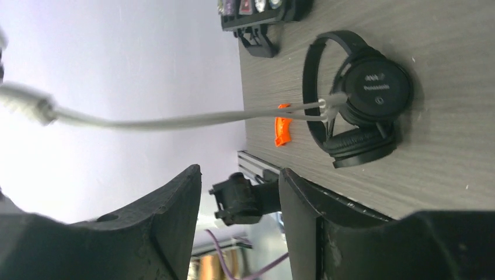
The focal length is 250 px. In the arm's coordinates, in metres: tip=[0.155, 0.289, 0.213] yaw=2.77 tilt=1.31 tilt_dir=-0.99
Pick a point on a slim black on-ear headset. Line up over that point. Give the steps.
Slim black on-ear headset: pixel (375, 83)
Spot straight below the gripper: (466, 143)
Gap right in the picture ≈ -0.063 m
Gap up in the picture ≈ 0.048 m
Picture right, in the arm's axes = (cos(yaw), sin(yaw)) = (cos(2.77), sin(2.77)) = (-0.932, 0.363)
Picture up, in the arm's axes = (-sin(yaw), cos(yaw)) = (-0.363, -0.932)
Move = gap right × picture right + gap up × picture up = -0.063 × (-0.932, 0.363) + 0.048 × (-0.363, -0.932) = (0.041, -0.068) m
New position = tip + move = (0.155, 0.289) + (0.041, -0.068) = (0.196, 0.221) m
Distance to move = √(0.041² + (-0.068)²) = 0.079 m
Already lined up (within 0.02 m)? 0.079 ≥ 0.02, so no
